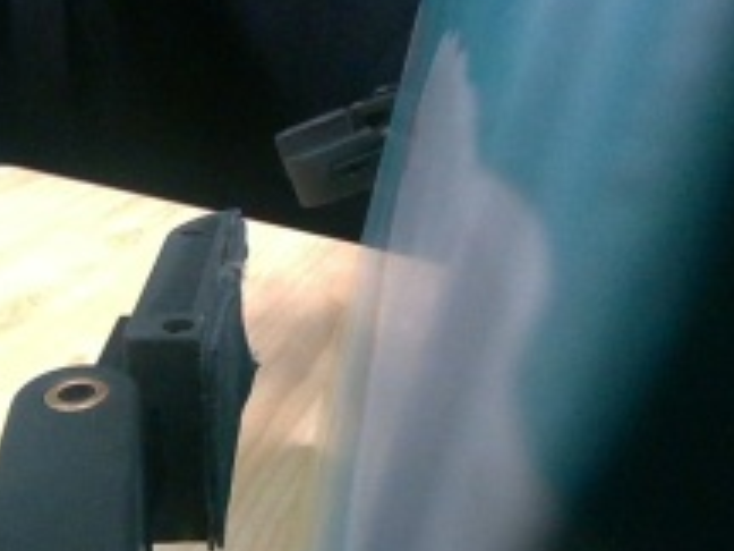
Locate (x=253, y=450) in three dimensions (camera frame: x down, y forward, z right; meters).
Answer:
(0.080, 0.336, -0.052)

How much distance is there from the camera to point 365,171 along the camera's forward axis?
332 millimetres

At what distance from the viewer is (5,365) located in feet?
1.190

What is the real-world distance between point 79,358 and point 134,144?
3.701 feet

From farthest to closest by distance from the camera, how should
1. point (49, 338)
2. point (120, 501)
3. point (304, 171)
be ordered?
point (49, 338) > point (304, 171) > point (120, 501)

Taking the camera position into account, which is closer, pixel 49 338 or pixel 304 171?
pixel 304 171

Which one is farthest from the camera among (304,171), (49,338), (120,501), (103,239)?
(103,239)

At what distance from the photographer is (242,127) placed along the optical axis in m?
1.324

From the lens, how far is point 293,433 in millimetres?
352

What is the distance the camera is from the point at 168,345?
0.240ft

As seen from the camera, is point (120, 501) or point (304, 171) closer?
point (120, 501)

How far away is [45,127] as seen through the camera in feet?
4.645

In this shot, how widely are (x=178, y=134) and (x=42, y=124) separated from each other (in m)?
0.292

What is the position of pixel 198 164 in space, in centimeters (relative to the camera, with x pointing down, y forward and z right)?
(-21.2, 138.5, -32.3)

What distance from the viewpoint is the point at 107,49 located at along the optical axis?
4.470ft

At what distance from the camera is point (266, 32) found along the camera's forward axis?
1243 mm

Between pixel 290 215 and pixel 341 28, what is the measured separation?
34.8cm

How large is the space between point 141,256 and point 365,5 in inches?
31.85

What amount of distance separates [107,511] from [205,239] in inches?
1.89

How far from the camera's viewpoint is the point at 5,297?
1.379 ft

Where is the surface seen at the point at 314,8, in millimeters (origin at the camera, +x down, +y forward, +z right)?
(-438, 1197, -88)

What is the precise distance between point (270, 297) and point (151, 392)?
0.394 m
